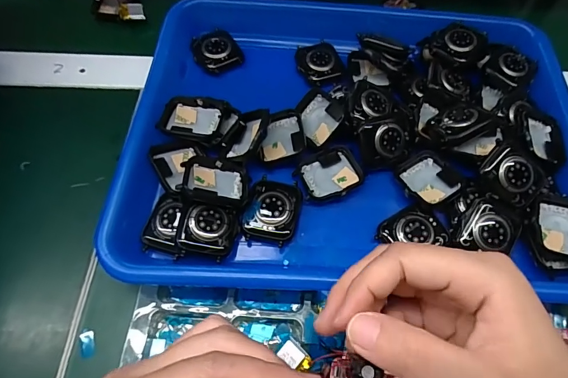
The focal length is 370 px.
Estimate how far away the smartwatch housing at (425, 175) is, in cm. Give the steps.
Edges: (407, 159), (453, 196)
Real size ≈ 4.2 cm
Apparent size = √((453 - 407)² + (196 - 159)²) = 59 px
Distance = focal length · real size / apparent size = 370 · 4.2 / 59 = 26.3 cm
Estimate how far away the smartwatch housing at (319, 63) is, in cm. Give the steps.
Edges: (297, 70), (338, 55)
Real size ≈ 3.8 cm
Apparent size = √((338 - 297)² + (70 - 55)²) = 44 px
Distance = focal length · real size / apparent size = 370 · 3.8 / 44 = 32.0 cm
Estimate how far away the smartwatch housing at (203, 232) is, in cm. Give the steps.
Edges: (182, 215), (238, 232)
Real size ≈ 3.7 cm
Apparent size = √((238 - 182)² + (232 - 215)²) = 59 px
Distance = focal length · real size / apparent size = 370 · 3.7 / 59 = 23.2 cm
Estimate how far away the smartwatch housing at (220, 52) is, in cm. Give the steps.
Edges: (194, 61), (236, 42)
Real size ≈ 3.9 cm
Apparent size = √((236 - 194)² + (61 - 42)²) = 46 px
Distance = focal length · real size / apparent size = 370 · 3.9 / 46 = 31.4 cm
